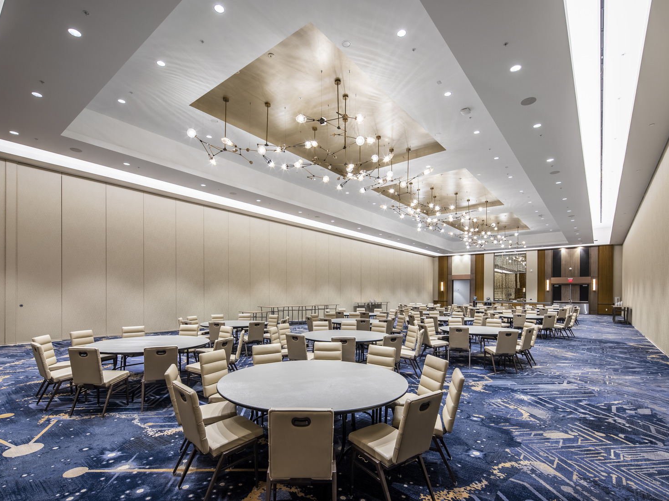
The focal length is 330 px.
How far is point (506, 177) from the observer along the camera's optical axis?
11.0m

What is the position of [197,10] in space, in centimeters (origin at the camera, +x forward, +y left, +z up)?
(459, 191, 334)

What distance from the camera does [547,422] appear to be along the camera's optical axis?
439 cm

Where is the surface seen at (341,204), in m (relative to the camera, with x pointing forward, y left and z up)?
(15.42, -0.33, 2.16)

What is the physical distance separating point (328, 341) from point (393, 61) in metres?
4.89

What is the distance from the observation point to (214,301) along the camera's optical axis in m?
13.5

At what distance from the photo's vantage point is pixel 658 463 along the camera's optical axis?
3.40 meters

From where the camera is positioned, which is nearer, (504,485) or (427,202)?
(504,485)

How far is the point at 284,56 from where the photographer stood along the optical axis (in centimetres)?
576

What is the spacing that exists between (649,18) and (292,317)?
50.5 feet

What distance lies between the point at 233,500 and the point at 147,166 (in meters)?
8.80

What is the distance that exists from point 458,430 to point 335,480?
8.01 ft

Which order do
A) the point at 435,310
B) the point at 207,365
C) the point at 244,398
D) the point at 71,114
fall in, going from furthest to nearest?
the point at 435,310 > the point at 71,114 > the point at 207,365 > the point at 244,398

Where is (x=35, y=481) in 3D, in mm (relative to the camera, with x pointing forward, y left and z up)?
(2986, 2705, -2088)

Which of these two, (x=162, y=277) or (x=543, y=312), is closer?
(x=162, y=277)

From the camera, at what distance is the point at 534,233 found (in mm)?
22813

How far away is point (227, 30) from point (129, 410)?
575 cm

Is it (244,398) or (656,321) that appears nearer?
(244,398)

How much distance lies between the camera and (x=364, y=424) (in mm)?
4321

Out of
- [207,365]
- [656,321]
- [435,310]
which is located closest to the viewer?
[207,365]

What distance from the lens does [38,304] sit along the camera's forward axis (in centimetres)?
919

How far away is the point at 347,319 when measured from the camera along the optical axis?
35.1 ft

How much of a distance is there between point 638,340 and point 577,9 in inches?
452
